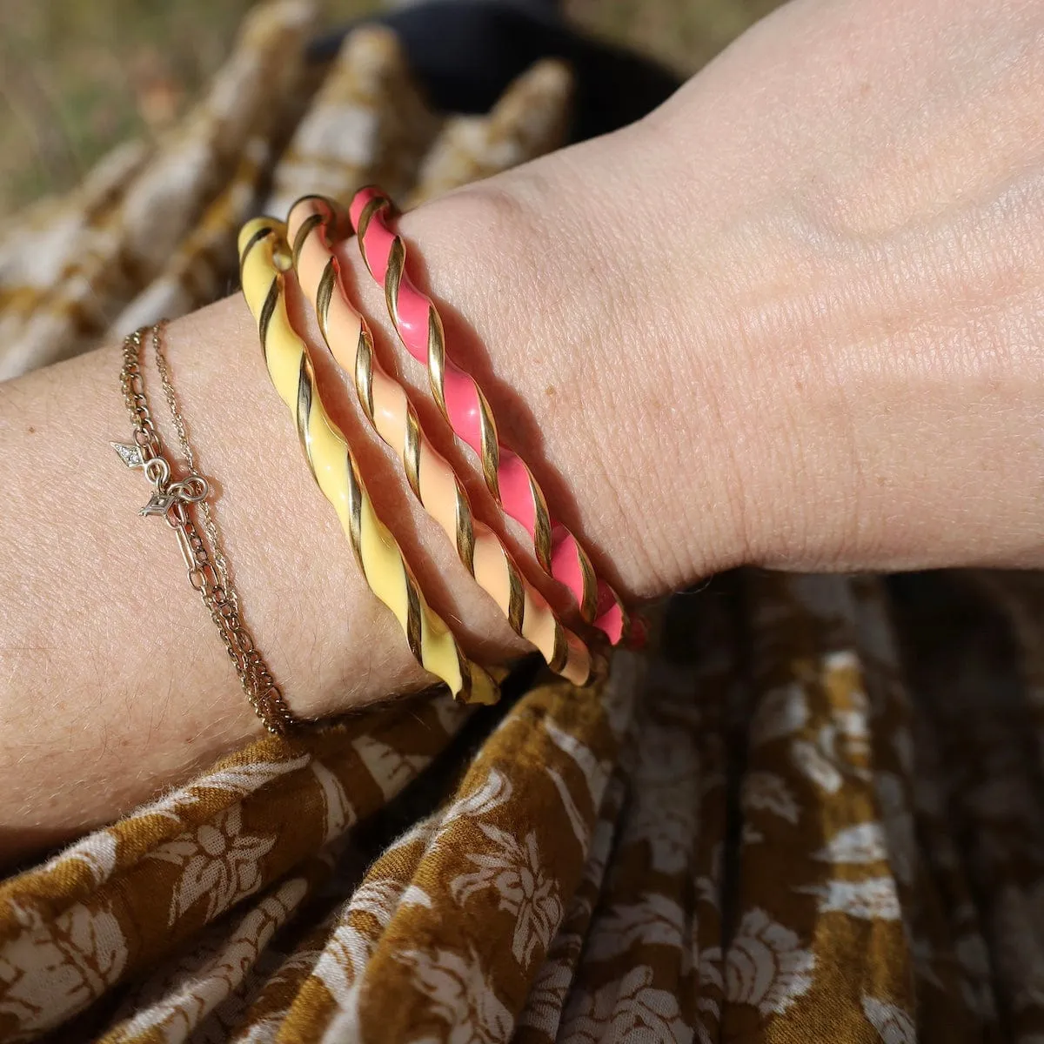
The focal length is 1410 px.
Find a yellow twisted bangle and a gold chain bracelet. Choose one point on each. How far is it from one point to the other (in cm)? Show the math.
Yellow twisted bangle: at (344, 468), depth ≈ 16.0 cm
Gold chain bracelet: at (187, 529), depth ≈ 16.4 cm
Offset across the image ≈ 2.0 cm
Depth offset = 16.4 - 16.0 = 0.4 cm
Total distance = sqrt(offset across the image^2 + depth offset^2) = sqrt(2.0^2 + 0.4^2) = 2.0 cm
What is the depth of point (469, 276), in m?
0.173
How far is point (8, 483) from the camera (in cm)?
16.4
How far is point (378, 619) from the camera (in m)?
0.170
